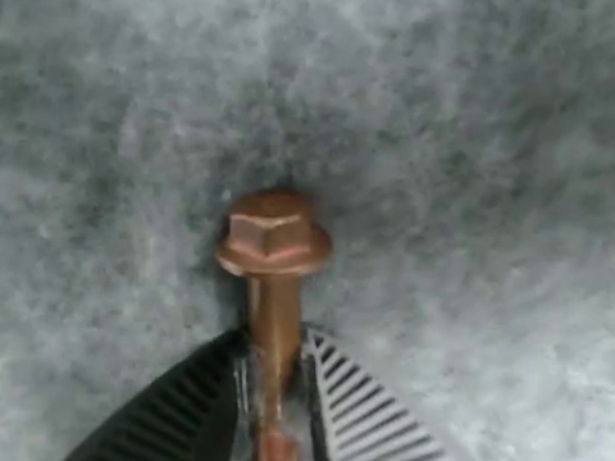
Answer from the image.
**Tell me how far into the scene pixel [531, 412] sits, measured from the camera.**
roughly 11.7 cm

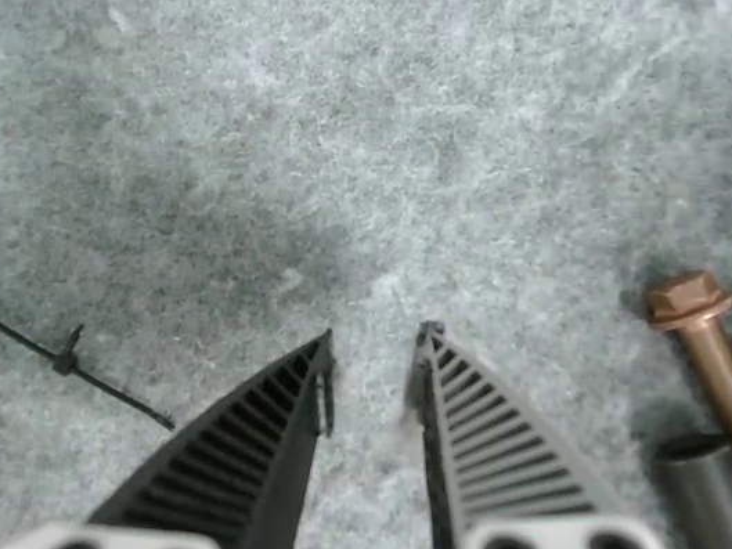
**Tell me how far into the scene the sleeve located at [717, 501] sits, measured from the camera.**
roughly 14.5 cm

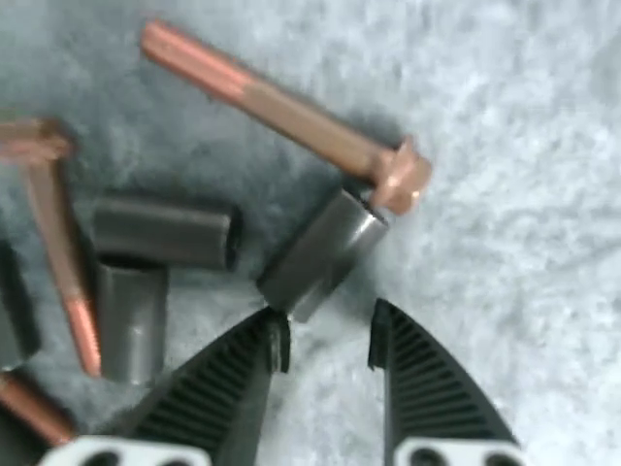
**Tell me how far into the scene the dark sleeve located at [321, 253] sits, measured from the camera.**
roughly 10.6 cm

